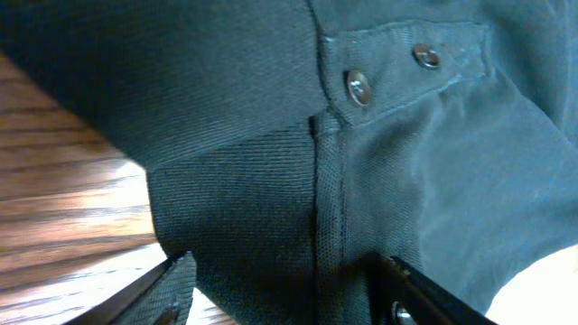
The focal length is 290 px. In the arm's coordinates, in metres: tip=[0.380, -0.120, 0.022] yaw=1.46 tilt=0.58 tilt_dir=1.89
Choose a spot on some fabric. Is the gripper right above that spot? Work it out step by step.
Fabric: pixel (305, 181)
Going straight down, the gripper lands at: (279, 259)
Gap right in the picture: about 0.010 m
Gap up in the picture: about 0.025 m
Picture right, in the arm's axes = (cos(yaw), sin(yaw)) = (cos(1.46), sin(1.46)) = (0.111, 0.994)
Picture up, in the arm's axes = (-sin(yaw), cos(yaw)) = (-0.994, 0.111)
Move = gap right * picture right + gap up * picture up = 0.010 * (0.111, 0.994) + 0.025 * (-0.994, 0.111) = (-0.024, 0.013) m
Goal = tip + move = (0.380, -0.120) + (-0.024, 0.013) = (0.356, -0.107) m
Length of the move = sqrt((-0.024)^2 + 0.013^2) = 0.027 m
Lined up (within 0.02 m)? 0.027 >= 0.02, so no
